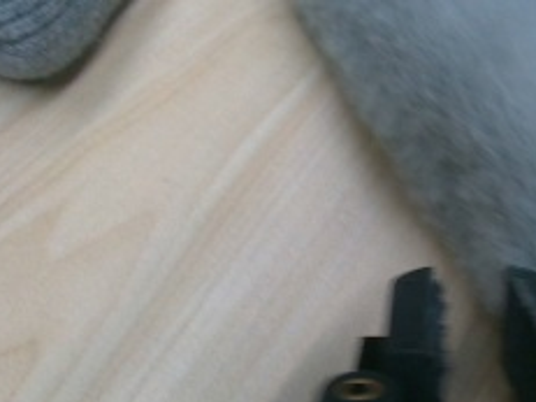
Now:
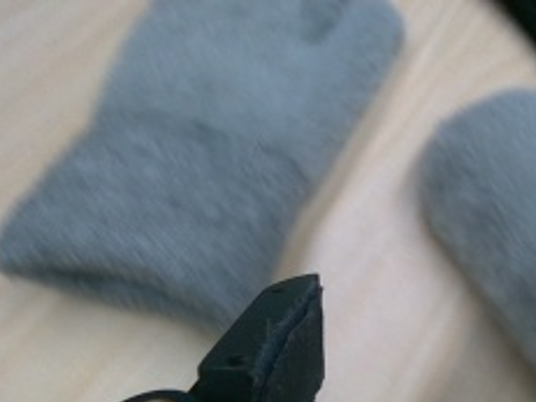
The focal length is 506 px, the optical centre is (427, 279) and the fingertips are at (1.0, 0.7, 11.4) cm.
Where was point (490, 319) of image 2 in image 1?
[346, 100]
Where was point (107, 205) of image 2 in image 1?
out of view
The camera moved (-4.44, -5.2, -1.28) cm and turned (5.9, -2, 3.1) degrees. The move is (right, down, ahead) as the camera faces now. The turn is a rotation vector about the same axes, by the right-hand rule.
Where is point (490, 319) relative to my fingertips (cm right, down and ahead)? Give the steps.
Same point in image 1: (346, 100)
Lens distortion: small
With the camera's turn undone = (346, 100) rotated by (-5.9, 2, -3.1) degrees = (358, 161)
Parallax in y = 161 - 319 = -158 px
Pixels from centre = 161 - 279 = -118 px
Depth = (focal length · move down - pixels from centre · move ahead) / parallax = (506 · (-5.2) - (-118) · (-1.28)) / (-158) = (-2631.2 - 151.04) / (-158) = -2782.24 / (-158) = 17.6 cm
Right of the camera = (x - centre x) · depth / focal length = (490 - 427) · 17.6 / 506 = 2.2 cm
Down from the camera = (y - centre y) · depth / focal length = (319 - 279) · 17.6 / 506 = 1.4 cm
Offset = (right, down, depth) - fingertips = (2.2, 1.4, 17.6) - (1.0, 0.7, 11.4) = (1.2, 0.7, 6.2) cm
Between the fingers? no
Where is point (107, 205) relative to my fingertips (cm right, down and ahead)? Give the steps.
Same point in image 1: out of view, so can't triangulate
Depth by eye ≈ 14.6 cm
Right of the camera = (x - centre x) · depth / focal length = (107 - 427) · 14.6 / 506 = -9.2 cm
Down from the camera = (y - centre y) · depth / focal length = (205 - 279) · 14.6 / 506 = -2.1 cm
Offset = (right, down, depth) - fingertips = (-9.2, -2.1, 14.6) - (1.0, 0.7, 11.4) = (-10.2, -2.8, 3.2) cm
Between the fingers? no
